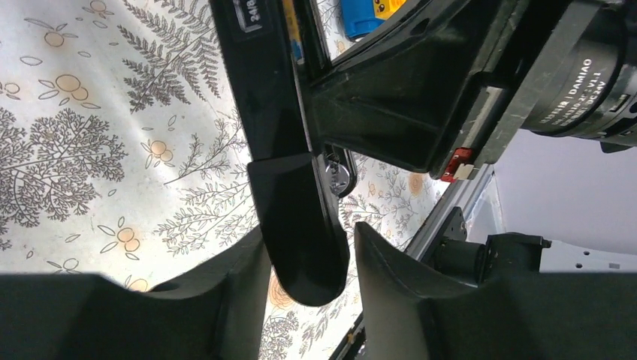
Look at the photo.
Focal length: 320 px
The surface at x=565, y=211 has a depth from the camera of 67.5 centimeters.
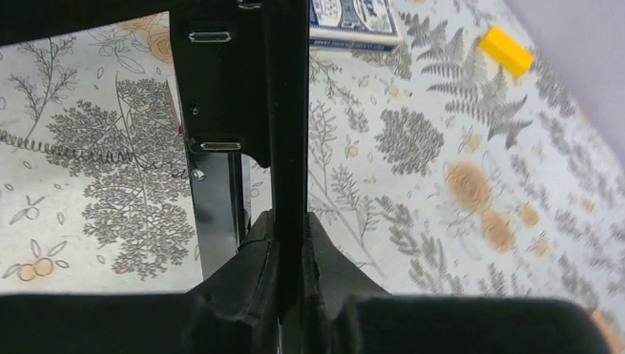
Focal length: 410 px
The surface at x=56, y=116 has a depth from the camera of 24.5 centimeters.
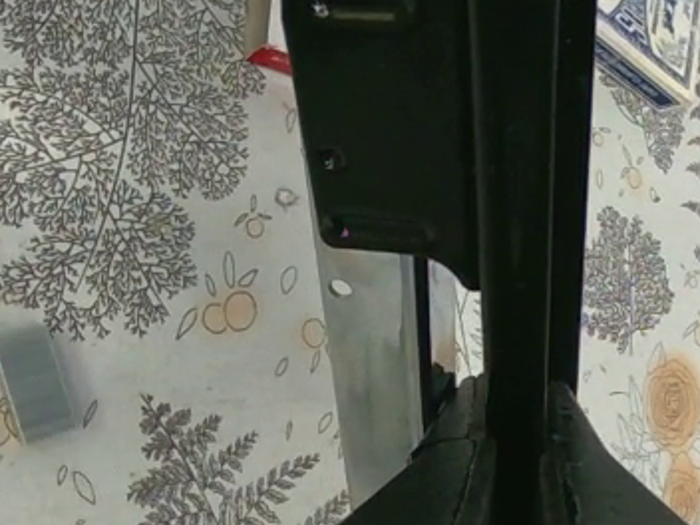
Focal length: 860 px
The surface at x=219, y=478 has a depth from the camera of 24.3 centimeters.
